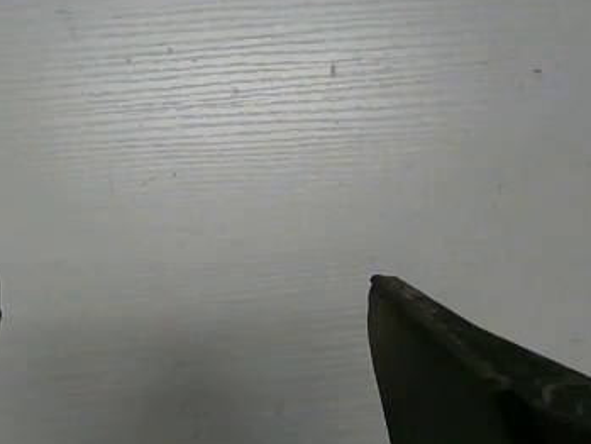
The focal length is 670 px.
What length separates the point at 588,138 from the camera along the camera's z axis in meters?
0.31

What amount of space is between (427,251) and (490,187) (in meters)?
0.04

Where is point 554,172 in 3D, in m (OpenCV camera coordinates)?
(0.113, -0.022, 0.310)

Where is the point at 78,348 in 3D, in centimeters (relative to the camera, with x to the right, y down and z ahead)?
(-9.7, 5.7, 28.9)

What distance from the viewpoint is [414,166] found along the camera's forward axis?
30.3 centimetres

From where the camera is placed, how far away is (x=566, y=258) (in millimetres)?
312

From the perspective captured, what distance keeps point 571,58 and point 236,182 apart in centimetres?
15.7

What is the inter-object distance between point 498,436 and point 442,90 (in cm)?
23.6

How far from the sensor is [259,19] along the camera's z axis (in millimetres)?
294

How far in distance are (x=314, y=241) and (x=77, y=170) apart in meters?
0.11

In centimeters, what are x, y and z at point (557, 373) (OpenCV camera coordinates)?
(3.6, 2.1, 9.6)

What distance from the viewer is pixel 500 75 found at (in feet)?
1.00

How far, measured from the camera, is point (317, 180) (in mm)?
298

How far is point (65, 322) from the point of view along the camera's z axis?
28.8 cm

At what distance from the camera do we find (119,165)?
0.29 m

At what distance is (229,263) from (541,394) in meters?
0.22

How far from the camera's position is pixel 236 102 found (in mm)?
293

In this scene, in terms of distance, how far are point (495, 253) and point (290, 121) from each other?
4.25 inches
